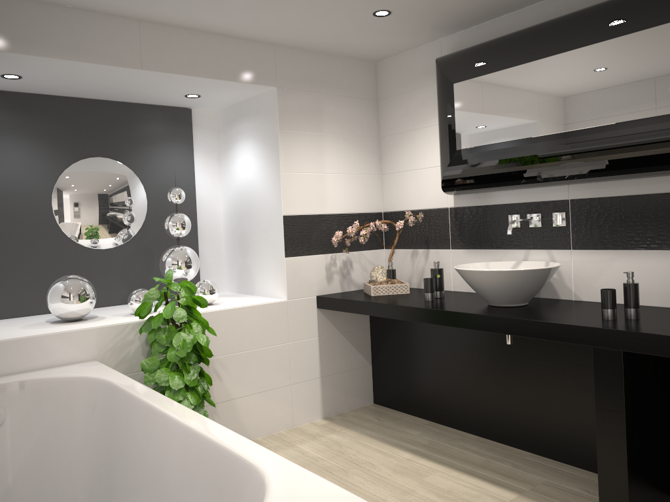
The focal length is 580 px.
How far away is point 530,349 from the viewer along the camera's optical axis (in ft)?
10.5

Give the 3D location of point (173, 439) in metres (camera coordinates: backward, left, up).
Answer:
(-2.03, 0.57, -0.73)

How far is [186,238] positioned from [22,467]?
1.94 metres

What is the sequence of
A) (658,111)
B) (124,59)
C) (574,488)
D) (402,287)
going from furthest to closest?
(402,287) > (124,59) > (574,488) > (658,111)

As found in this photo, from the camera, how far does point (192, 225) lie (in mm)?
4289

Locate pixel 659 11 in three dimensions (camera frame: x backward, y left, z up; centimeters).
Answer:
(-255, -143, 97)

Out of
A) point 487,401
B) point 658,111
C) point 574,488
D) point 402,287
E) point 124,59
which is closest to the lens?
point 658,111

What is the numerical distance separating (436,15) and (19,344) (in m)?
2.87

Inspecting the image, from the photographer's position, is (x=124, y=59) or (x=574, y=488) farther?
(x=124, y=59)

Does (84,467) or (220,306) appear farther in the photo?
(220,306)

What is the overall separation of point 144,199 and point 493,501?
114 inches

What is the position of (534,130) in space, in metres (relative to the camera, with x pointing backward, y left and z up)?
(-3.05, -1.05, 0.53)

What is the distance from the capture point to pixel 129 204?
3970 millimetres

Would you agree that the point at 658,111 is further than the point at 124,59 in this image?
No

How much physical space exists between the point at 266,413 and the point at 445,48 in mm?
2641

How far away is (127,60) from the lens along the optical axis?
10.5 ft

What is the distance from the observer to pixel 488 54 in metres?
3.28

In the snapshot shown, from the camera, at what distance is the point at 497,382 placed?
3392 millimetres

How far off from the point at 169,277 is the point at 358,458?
1.46m

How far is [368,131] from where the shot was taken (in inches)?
169

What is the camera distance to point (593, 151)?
283cm

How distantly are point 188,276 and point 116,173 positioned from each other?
864 mm

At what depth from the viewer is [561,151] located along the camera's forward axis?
295 centimetres
